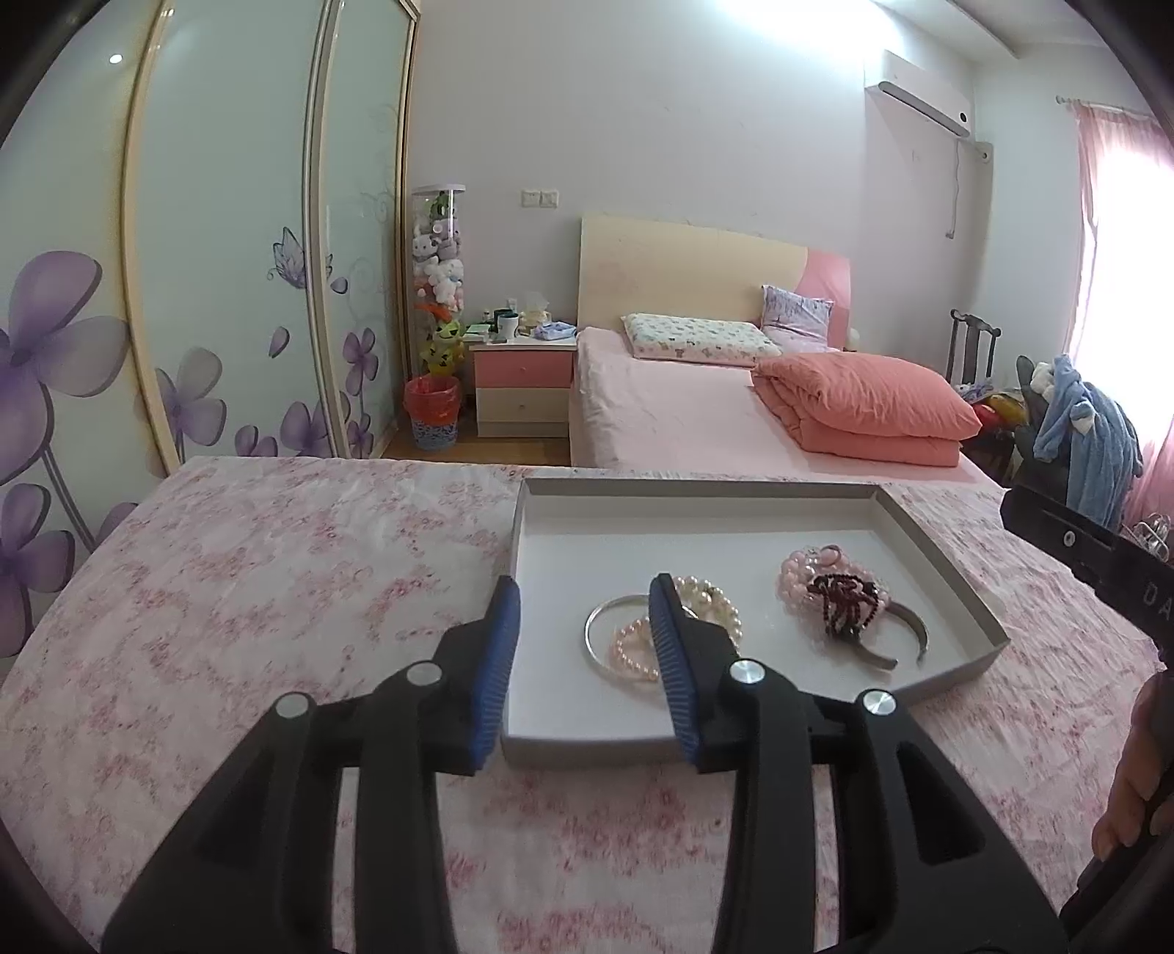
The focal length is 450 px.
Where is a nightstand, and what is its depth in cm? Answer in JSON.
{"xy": [519, 379], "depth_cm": 194.4}
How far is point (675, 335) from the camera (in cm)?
179.9
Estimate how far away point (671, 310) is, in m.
2.095
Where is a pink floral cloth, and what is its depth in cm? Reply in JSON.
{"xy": [258, 577], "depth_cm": 26.0}
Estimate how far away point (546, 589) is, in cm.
28.3
